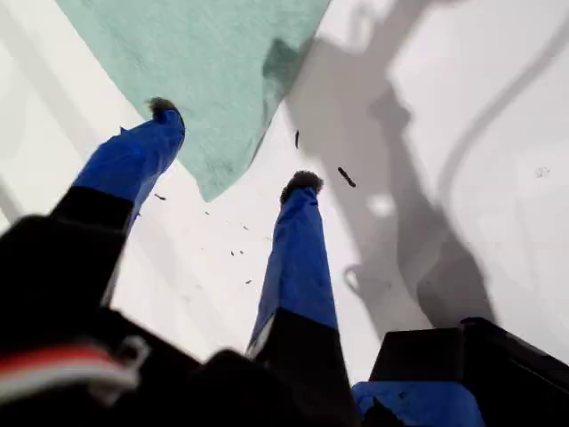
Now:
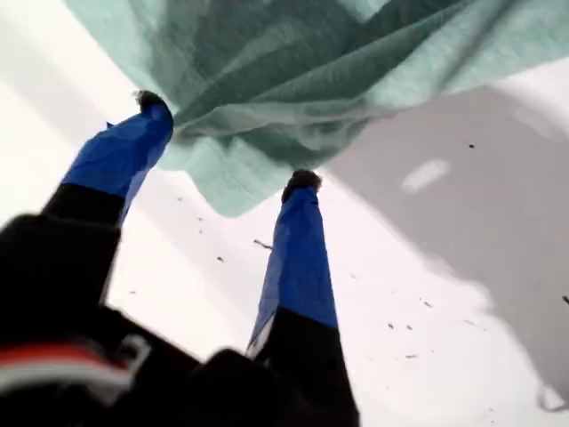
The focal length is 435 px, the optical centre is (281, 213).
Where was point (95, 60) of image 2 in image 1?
[86, 77]
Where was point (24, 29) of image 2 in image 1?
[55, 63]
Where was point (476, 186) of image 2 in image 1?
[263, 133]
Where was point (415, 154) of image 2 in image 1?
[233, 116]
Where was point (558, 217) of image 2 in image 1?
[303, 148]
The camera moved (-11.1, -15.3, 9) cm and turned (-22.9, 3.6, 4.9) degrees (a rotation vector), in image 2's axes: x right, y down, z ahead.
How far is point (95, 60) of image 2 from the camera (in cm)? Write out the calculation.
In image 1: (86, 77)
Lens distortion: small
Corrected for the turn = (86, 77) rotated by (22.9, -3.6, -4.9) degrees = (-24, -139)
Disparity in y = -139 − 60 = -199 px
Pixels from centre = -139 − 213 = -352 px
Depth = (focal length × move down − pixels from centre × move ahead) ÷ disparity = (435 × (-15.3) − (-352) × 9) ÷ (-199) = (-6655.5 − (-3168)) ÷ (-199) = -3487.5 ÷ (-199) = 17.5 cm
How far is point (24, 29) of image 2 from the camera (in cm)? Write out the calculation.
In image 1: (55, 63)
Lens distortion: small
Corrected for the turn = (55, 63) rotated by (22.9, -3.6, -4.9) degrees = (-73, -160)
Disparity in y = -160 − 29 = -189 px
Pixels from centre = -160 − 213 = -373 px
Depth = (focal length × move down − pixels from centre × move ahead) ÷ disparity = (435 × (-15.3) − (-373) × 9) ÷ (-189) = (-6655.5 − (-3357)) ÷ (-189) = -3298.5 ÷ (-189) = 17.5 cm
